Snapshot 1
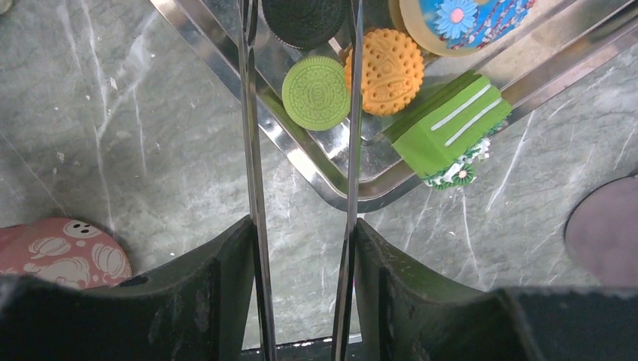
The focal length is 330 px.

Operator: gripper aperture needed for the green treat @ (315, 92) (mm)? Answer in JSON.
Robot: {"result_mm": 40}
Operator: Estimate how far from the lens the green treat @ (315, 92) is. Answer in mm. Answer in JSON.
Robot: {"result_mm": 196}
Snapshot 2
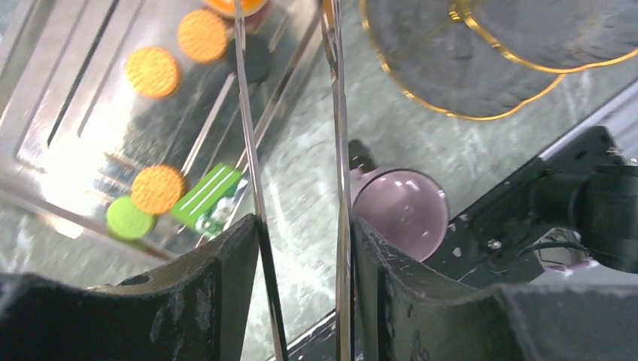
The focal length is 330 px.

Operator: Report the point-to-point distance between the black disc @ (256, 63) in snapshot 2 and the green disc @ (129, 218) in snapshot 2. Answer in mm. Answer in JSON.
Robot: {"result_mm": 202}
